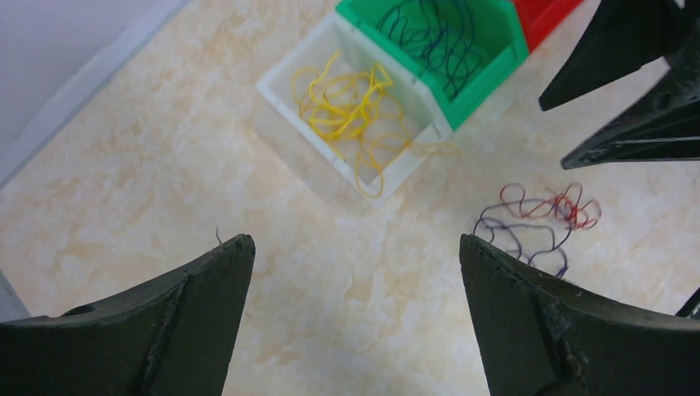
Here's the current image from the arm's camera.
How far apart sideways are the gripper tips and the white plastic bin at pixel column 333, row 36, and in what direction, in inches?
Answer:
Looks like 1.0 inches left.
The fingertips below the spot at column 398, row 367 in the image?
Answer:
No.
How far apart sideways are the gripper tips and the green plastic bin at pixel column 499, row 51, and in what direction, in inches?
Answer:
Looks like 6.4 inches right.
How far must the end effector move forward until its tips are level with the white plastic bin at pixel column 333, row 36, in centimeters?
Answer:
Around 30.8 centimeters to go.
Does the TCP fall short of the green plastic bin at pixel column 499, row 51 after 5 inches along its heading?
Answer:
Yes
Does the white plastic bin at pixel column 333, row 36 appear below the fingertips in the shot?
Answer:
No.
